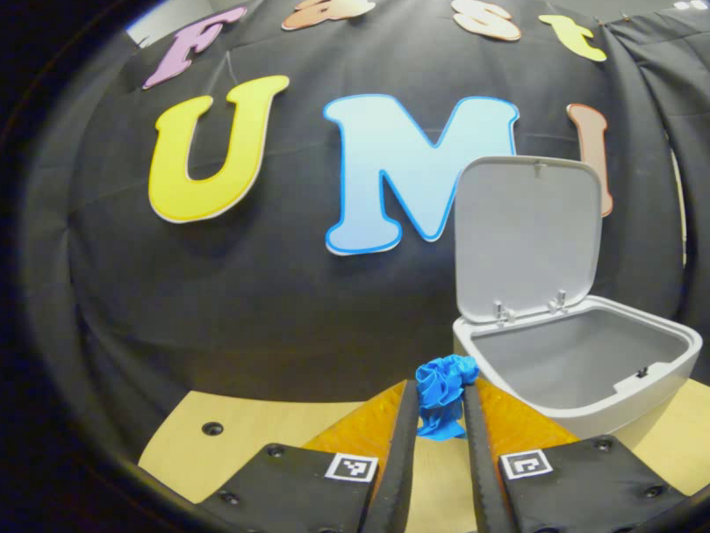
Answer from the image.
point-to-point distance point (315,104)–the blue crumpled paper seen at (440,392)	57.0 cm
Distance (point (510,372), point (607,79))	97.0 cm
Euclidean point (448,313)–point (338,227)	25.7 cm
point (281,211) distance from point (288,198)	2.9 cm
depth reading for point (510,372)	29.7 cm
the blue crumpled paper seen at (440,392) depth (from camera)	12.5 cm
